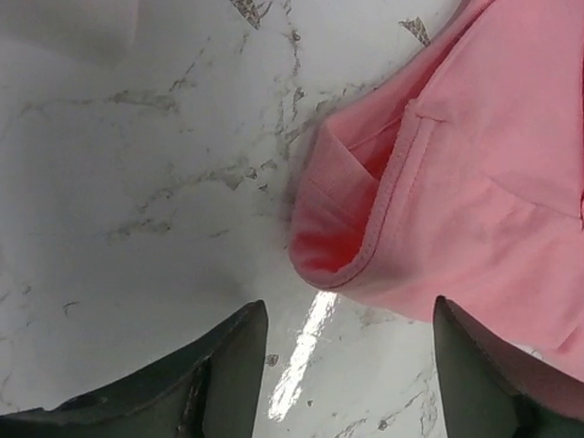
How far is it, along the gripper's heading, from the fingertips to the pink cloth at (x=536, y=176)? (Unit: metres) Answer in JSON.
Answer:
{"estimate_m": 0.080}
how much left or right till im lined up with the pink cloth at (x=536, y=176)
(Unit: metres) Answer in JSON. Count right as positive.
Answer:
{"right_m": 0.083}
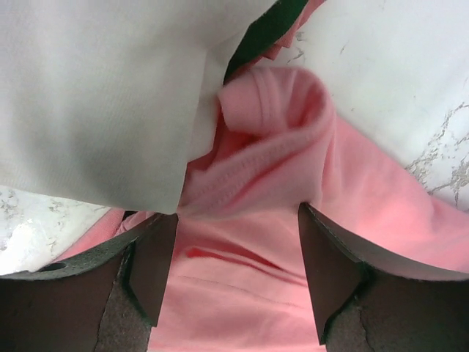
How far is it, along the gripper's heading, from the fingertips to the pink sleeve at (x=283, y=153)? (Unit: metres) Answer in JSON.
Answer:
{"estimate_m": 0.007}
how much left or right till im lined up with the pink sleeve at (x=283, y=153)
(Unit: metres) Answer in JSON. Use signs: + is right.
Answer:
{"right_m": 0.021}
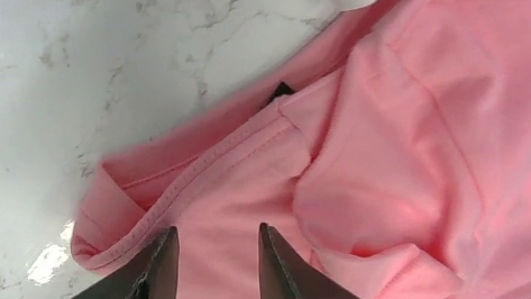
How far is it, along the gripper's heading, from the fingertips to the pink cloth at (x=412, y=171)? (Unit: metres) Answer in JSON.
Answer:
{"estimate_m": 0.038}
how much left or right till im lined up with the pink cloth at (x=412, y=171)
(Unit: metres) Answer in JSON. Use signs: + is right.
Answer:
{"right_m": 0.081}
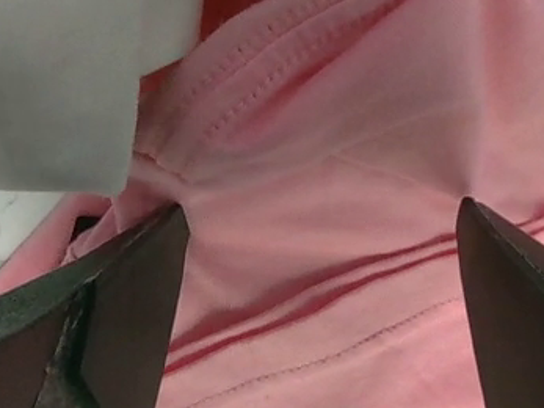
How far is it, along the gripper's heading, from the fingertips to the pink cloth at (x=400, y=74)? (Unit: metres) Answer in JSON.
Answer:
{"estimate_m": 0.007}
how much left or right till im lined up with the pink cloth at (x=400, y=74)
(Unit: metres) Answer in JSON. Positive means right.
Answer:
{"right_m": 0.017}
